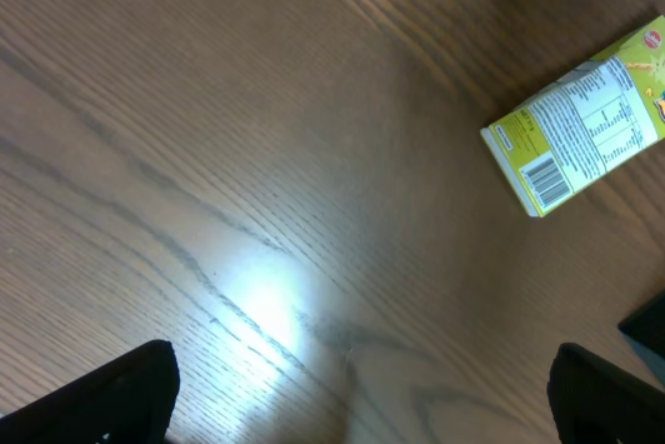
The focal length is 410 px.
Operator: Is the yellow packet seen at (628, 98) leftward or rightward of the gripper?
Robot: Right.
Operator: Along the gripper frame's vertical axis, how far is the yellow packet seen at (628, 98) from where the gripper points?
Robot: Up 0.024 m.
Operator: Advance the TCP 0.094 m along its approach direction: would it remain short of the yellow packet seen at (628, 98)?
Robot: Yes.
